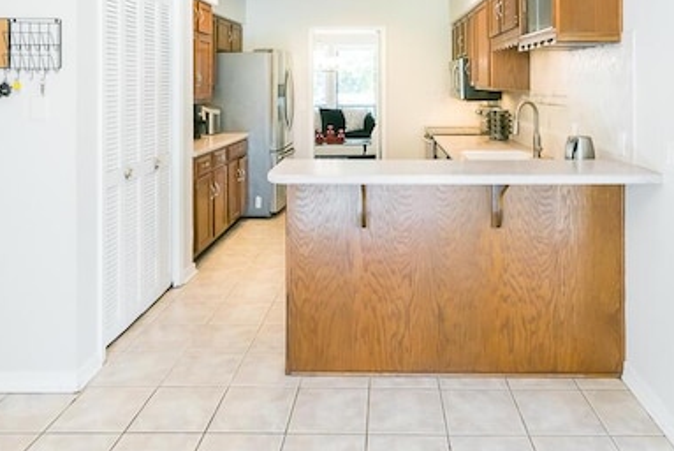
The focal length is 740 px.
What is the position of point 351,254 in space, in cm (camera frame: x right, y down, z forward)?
(7, 13, 342)

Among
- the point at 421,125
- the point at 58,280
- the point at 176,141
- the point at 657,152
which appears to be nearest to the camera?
the point at 657,152

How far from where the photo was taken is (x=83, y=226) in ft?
11.4

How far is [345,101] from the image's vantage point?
12.3 metres

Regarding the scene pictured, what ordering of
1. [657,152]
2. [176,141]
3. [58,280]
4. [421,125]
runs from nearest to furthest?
[657,152] < [58,280] < [176,141] < [421,125]

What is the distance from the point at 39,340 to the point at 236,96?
438 cm

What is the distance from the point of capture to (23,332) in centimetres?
341

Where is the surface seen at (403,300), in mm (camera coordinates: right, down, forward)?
(313, 345, 3430)

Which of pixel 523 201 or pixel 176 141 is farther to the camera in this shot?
pixel 176 141

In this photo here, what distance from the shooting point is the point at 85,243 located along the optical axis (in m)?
3.49

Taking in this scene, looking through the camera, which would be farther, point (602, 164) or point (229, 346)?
point (229, 346)

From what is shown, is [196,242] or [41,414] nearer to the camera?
[41,414]

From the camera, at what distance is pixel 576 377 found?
3.36 m

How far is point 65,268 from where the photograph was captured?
339cm

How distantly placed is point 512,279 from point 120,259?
6.84 ft

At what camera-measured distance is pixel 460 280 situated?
11.1 ft

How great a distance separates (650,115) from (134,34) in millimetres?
2721

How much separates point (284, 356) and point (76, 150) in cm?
138

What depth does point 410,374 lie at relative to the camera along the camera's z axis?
3.45 metres

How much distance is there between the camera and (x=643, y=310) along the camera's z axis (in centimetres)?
308

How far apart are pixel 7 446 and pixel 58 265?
82 cm

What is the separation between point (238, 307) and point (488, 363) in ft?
5.87

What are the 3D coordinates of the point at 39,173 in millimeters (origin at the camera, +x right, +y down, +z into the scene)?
(-1288, -230, 3330)
